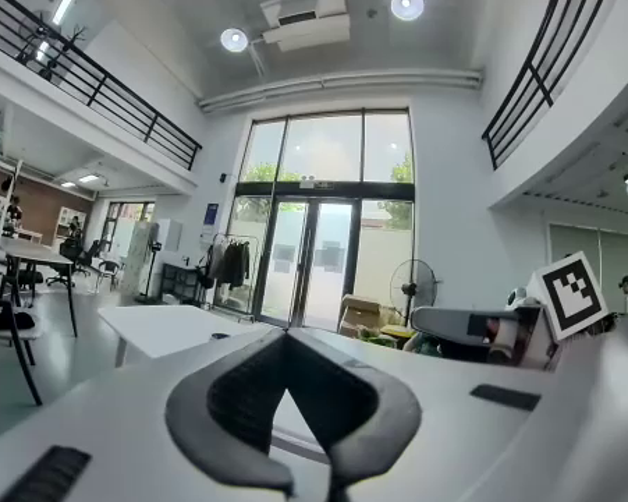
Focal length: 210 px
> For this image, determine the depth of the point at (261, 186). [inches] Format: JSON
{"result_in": 162.7}
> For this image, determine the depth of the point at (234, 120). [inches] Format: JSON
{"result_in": 169.8}
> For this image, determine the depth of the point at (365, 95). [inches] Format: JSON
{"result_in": 143.4}
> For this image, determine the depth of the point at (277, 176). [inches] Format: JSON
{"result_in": 163.1}
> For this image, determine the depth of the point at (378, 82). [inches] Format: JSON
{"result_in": 134.8}
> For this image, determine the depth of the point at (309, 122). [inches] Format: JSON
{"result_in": 165.4}
